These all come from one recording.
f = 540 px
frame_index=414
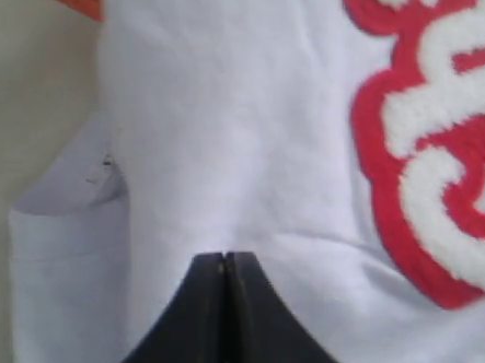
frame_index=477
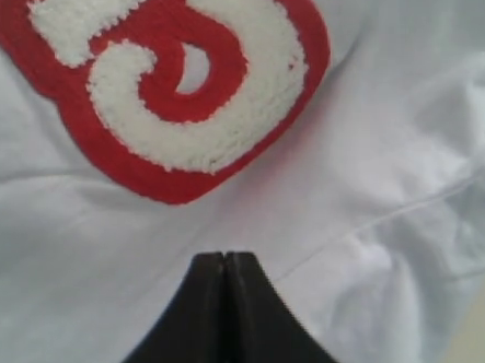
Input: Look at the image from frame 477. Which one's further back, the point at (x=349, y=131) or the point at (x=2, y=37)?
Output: The point at (x=349, y=131)
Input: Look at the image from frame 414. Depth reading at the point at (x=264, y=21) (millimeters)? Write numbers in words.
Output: One hundred forty-seven millimetres
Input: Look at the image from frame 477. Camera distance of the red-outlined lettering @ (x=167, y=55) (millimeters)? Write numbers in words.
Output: One hundred fifty-eight millimetres
